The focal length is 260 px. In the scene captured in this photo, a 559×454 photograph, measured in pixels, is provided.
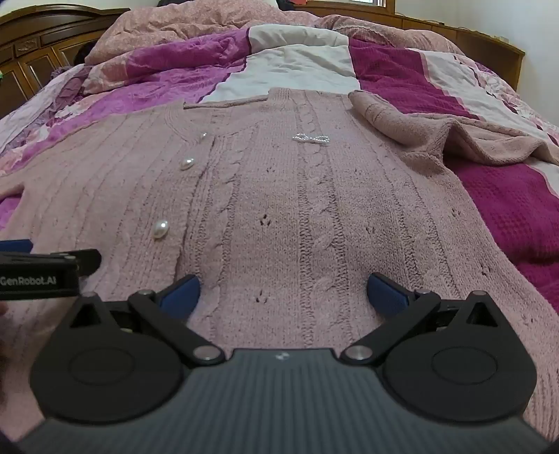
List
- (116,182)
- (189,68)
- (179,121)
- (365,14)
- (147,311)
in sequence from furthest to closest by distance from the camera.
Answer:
(365,14), (189,68), (179,121), (116,182), (147,311)

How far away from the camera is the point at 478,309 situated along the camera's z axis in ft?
0.217

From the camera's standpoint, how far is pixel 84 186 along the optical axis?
0.207 m

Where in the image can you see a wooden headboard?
[489, 46]

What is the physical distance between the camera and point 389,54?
498mm

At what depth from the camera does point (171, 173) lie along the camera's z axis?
204 millimetres

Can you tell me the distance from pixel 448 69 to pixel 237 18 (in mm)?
804

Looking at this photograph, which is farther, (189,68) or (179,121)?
(189,68)

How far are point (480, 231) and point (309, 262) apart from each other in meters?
0.115

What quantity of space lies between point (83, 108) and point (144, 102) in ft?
1.023

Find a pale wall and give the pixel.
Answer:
(537, 31)

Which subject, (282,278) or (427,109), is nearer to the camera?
(282,278)

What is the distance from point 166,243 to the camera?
0.150 meters

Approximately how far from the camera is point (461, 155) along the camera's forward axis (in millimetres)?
217

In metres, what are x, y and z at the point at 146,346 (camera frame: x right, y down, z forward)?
(-0.034, 0.033, 0.052)

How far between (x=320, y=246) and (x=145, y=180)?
0.159 m

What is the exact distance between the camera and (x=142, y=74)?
616 mm

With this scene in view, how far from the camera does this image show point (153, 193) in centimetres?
18.6

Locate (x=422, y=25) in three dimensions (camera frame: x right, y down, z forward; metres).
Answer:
(1.229, -1.685, 1.584)

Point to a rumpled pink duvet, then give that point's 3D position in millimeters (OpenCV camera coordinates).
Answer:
(182, 27), at (-392, -731, 754)
